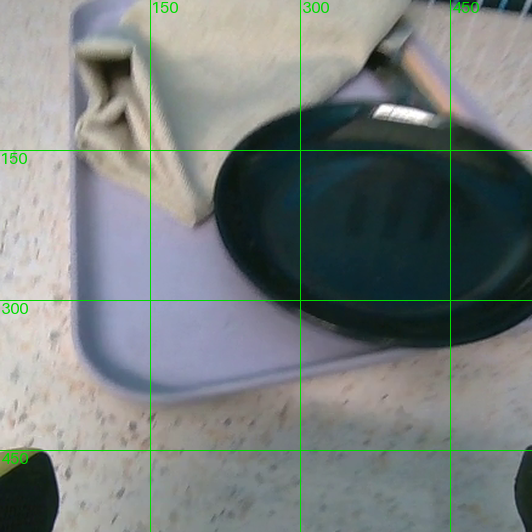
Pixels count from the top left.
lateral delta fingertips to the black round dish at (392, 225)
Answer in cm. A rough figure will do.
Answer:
5 cm right
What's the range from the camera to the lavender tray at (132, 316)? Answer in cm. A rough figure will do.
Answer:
19 cm
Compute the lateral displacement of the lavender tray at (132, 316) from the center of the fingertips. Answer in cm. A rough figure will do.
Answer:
6 cm left
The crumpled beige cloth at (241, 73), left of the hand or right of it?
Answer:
left
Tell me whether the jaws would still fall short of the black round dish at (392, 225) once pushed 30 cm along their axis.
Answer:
no
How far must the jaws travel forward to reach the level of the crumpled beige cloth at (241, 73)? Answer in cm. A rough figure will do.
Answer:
22 cm
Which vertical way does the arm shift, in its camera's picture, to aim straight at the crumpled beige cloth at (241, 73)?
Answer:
up
